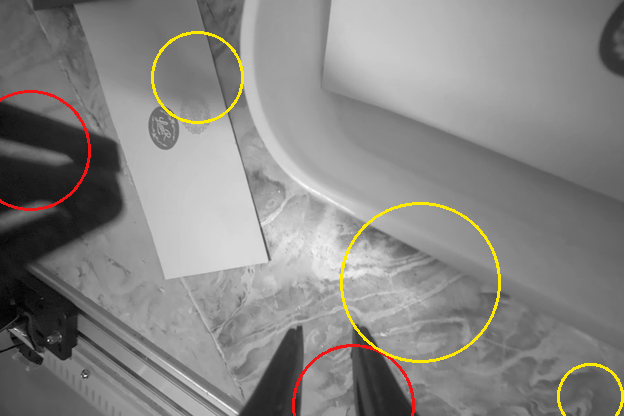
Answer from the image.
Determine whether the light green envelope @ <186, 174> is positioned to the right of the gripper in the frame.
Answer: Nope.
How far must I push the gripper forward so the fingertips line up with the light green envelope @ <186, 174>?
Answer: 11.0 centimetres.
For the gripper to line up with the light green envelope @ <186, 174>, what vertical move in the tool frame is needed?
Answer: Up 2.8 centimetres.
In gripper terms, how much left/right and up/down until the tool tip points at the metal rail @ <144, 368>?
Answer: Left 19.1 centimetres / down 15.9 centimetres.
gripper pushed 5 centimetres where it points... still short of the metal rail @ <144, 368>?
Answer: Yep.
